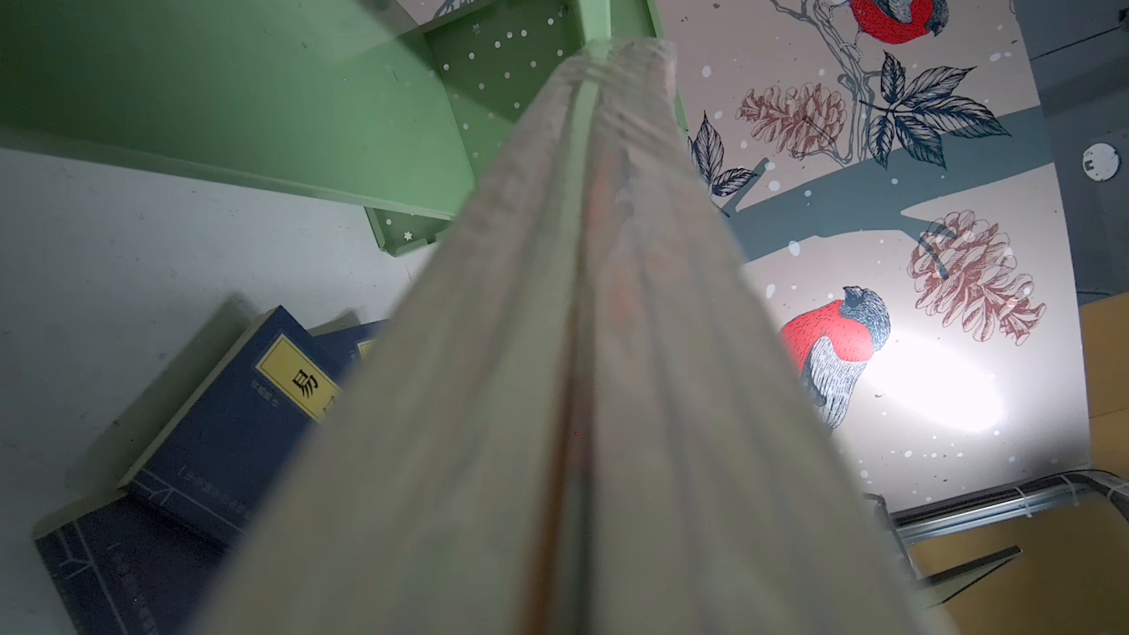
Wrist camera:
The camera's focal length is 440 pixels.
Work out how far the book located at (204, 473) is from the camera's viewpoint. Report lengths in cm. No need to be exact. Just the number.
23

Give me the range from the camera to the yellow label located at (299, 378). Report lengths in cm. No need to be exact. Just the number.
30

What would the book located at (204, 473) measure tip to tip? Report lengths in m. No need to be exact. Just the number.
0.13

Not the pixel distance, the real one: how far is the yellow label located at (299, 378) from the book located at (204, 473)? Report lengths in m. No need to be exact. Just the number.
0.08

